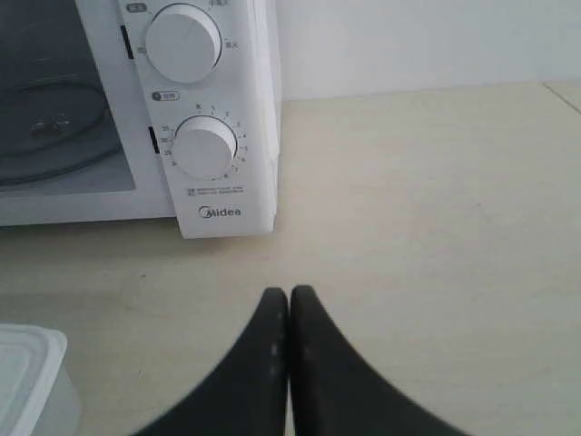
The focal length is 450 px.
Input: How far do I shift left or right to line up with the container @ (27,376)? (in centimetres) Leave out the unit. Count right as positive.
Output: -14.0
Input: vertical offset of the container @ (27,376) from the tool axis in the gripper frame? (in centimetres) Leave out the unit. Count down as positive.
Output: 10.4
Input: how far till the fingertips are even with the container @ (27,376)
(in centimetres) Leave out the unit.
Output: 9.6
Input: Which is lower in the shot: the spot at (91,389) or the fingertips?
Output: the spot at (91,389)
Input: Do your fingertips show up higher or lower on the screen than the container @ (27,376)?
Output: higher
